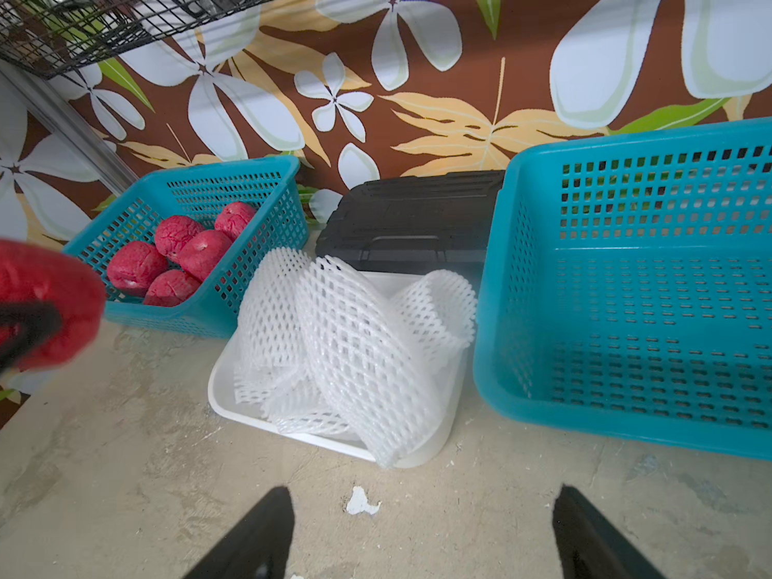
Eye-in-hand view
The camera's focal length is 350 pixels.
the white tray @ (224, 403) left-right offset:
18.3 cm to the left.
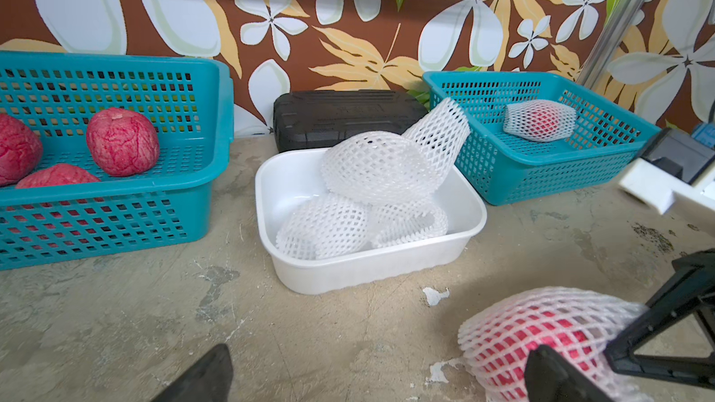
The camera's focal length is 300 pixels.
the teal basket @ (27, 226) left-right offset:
28.0 cm to the left.
